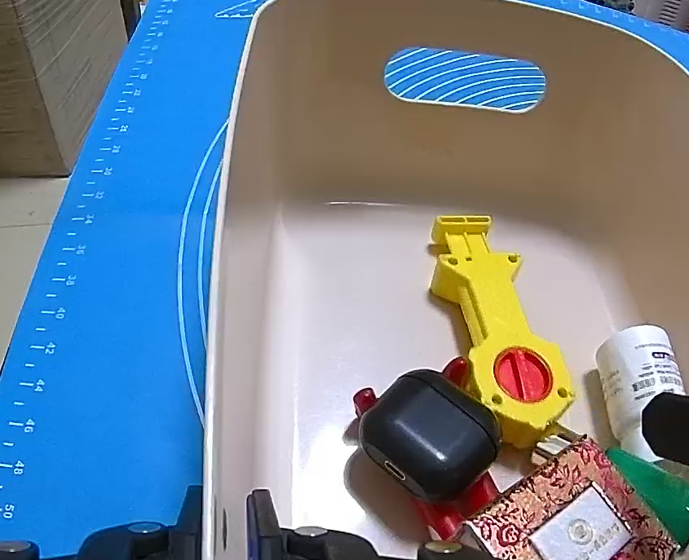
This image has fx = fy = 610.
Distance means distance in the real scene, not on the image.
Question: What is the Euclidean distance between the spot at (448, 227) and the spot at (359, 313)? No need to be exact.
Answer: About 6 cm, straight-line.

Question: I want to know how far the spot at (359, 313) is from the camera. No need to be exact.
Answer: 28 cm, roughly.

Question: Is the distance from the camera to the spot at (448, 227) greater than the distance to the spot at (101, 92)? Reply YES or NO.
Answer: NO

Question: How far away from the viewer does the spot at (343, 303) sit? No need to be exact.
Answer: 28 cm.

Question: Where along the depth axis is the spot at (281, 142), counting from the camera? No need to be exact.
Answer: Approximately 27 cm.

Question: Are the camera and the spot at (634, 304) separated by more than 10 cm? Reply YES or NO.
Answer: YES

